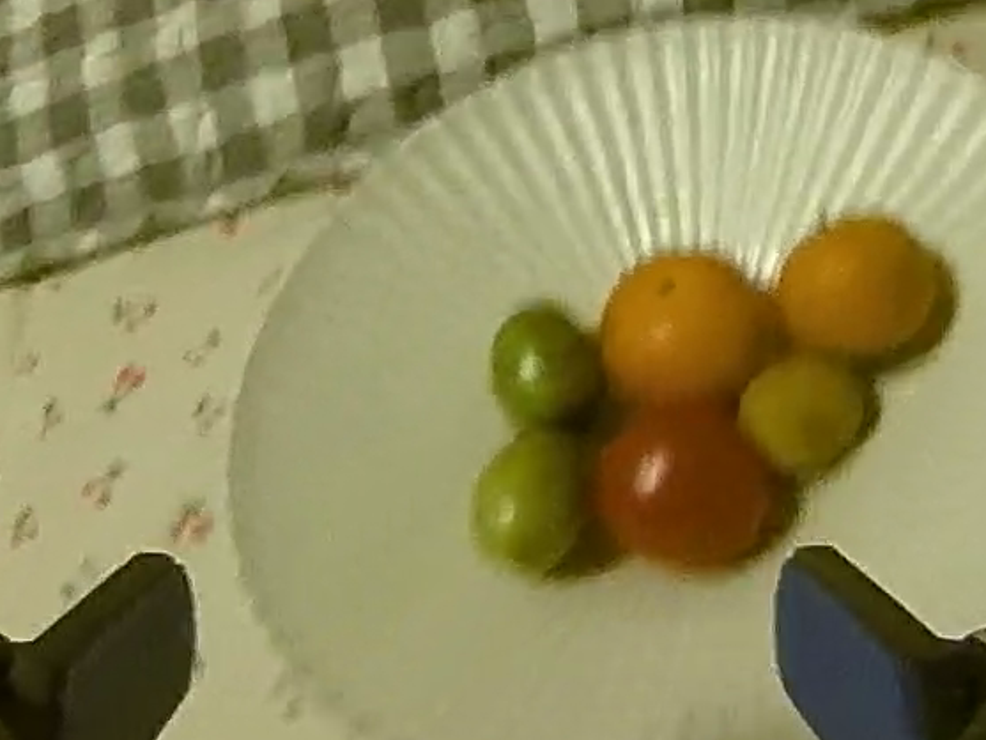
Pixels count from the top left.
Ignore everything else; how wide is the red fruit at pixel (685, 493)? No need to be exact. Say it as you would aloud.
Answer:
Forty-one millimetres.
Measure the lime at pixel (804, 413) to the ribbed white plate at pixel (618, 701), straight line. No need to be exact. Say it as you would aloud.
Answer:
Seventy-five millimetres.
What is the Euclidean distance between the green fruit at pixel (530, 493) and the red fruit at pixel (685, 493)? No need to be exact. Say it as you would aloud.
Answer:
Thirty-four millimetres.
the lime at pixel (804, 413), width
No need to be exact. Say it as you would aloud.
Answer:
Twenty-eight millimetres.
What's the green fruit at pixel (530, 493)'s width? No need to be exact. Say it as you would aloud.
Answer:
Twenty-five millimetres.
